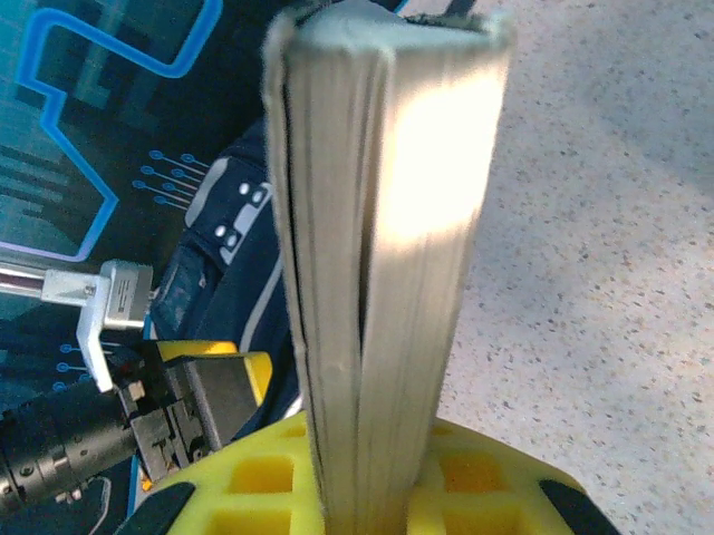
Compute the depth of point (127, 181) in camera coordinates. (Unit: inches) ~26.0 inches.
Need depth of point (652, 268) from the camera. (Unit: inches) ~9.0 inches.
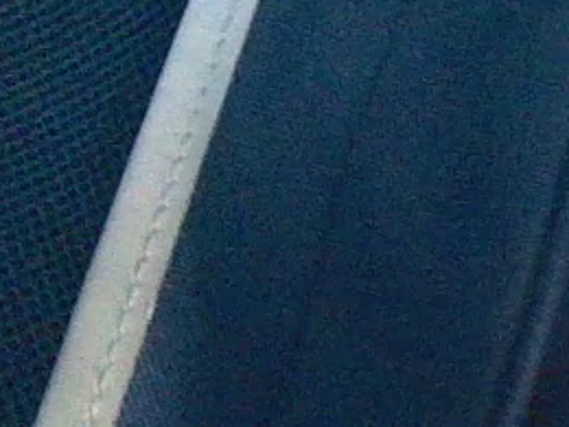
Compute the depth of point (351, 331) in camera coordinates. (Unit: inches) ~4.6 inches.
Need depth of point (311, 375) from the camera. (Unit: inches) ~4.6 inches.
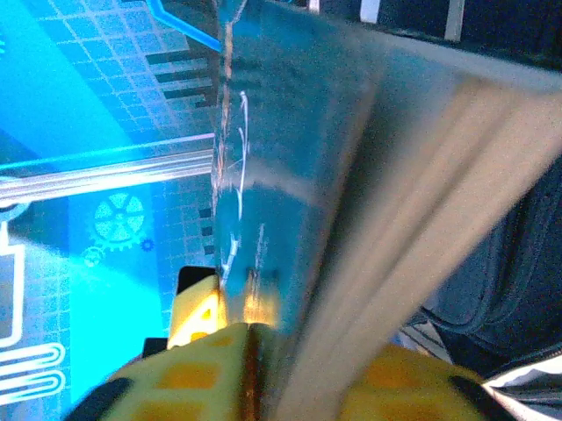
Compute the depth of point (472, 155) in camera coordinates. (Unit: inches) ~1.6 inches.
Need depth of point (216, 378) from the camera. (Unit: inches) ~2.6 inches.
